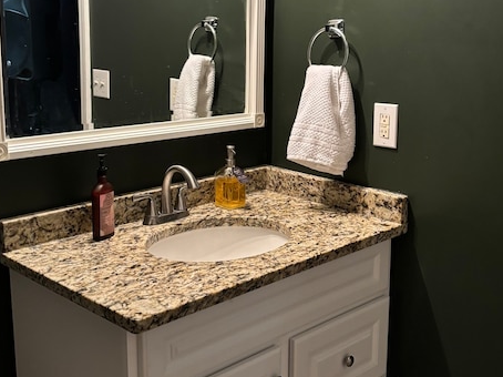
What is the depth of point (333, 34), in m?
2.012
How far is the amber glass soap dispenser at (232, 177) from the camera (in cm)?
205.3
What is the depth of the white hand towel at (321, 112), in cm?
196.8
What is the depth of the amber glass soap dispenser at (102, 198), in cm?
175.7
